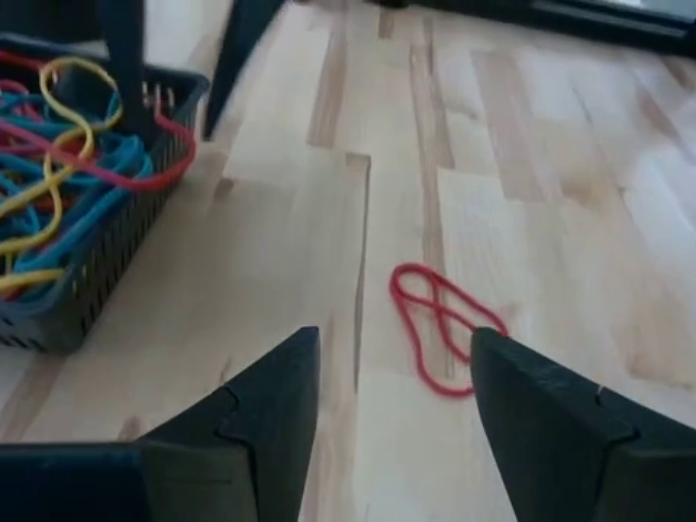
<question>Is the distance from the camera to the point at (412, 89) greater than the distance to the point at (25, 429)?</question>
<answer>Yep.</answer>
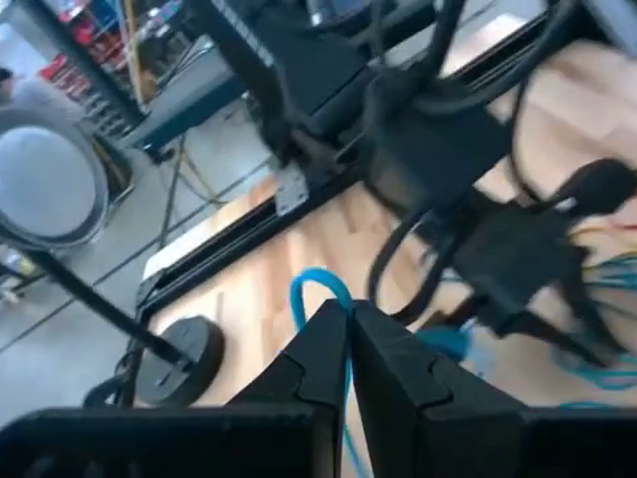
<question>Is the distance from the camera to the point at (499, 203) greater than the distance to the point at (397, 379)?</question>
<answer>Yep.</answer>
